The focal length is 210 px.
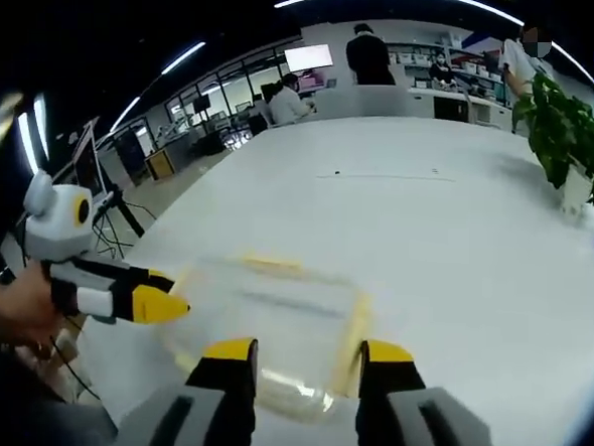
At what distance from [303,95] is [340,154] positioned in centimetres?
251.3

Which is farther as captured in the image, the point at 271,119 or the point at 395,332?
the point at 271,119

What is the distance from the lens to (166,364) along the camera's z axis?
184 millimetres

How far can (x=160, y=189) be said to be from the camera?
137.54 inches

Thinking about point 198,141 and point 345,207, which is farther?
point 198,141

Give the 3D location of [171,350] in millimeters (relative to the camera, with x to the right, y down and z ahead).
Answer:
(-164, 159, 200)

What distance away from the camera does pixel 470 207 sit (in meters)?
0.261

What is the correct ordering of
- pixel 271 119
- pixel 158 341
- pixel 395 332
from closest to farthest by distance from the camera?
pixel 395 332 → pixel 158 341 → pixel 271 119

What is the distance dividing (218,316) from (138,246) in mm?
399

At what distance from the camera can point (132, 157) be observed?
4.163 m

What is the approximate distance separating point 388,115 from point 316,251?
0.871m

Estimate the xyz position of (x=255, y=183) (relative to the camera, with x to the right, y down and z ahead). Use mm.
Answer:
(-102, -97, 507)

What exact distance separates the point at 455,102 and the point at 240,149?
341.2cm

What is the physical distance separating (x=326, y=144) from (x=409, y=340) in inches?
23.04

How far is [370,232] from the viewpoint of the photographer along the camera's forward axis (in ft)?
0.919

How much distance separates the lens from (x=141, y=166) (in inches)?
174.70

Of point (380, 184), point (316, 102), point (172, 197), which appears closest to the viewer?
point (380, 184)

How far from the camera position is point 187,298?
0.265m

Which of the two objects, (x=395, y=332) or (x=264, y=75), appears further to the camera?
(x=264, y=75)

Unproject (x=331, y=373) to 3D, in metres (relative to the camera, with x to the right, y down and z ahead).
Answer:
(0.029, 0.130, 0.149)

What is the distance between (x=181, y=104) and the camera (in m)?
4.604

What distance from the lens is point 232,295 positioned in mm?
252

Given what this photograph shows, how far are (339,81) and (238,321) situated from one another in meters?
4.257
